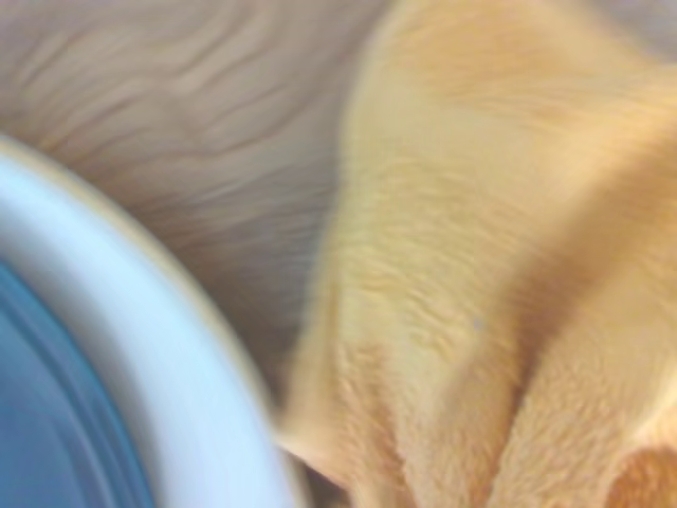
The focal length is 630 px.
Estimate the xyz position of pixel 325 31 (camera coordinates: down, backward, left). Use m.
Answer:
(-0.060, -0.168, 0.006)

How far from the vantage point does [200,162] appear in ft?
0.56

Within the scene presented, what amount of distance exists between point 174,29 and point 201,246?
5.9cm

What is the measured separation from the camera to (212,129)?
0.17 meters

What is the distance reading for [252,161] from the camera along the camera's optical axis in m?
0.17

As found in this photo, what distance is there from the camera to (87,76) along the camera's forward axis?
17.5 cm

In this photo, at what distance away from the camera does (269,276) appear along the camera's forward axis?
17.2 centimetres

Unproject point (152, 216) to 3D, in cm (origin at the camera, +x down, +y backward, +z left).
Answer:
(-1.1, -17.4, 5.3)

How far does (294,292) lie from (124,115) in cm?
6.7

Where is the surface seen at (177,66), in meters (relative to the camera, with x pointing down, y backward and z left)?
(-0.052, -0.172, 0.046)

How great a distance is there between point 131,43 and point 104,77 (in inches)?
0.47

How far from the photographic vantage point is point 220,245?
0.17m

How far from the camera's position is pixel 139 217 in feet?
0.57

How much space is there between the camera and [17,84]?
17.8cm

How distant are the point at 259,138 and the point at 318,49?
2.8 centimetres

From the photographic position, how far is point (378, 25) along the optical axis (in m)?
0.17

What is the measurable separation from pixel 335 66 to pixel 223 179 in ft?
0.14
